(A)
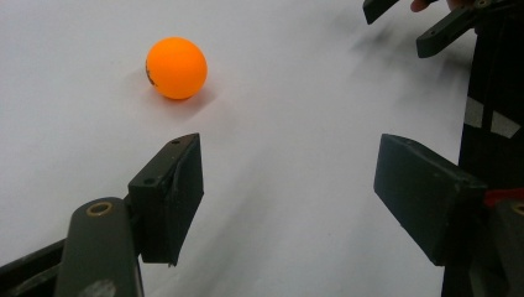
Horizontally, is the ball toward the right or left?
left
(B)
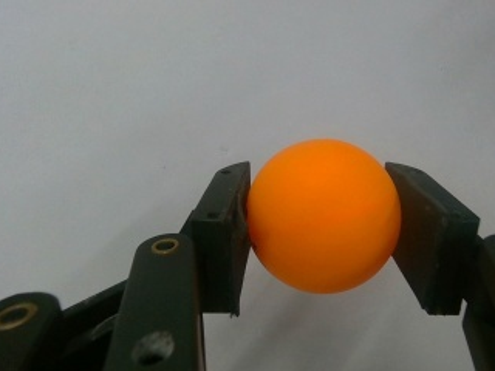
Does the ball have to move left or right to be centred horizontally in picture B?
left
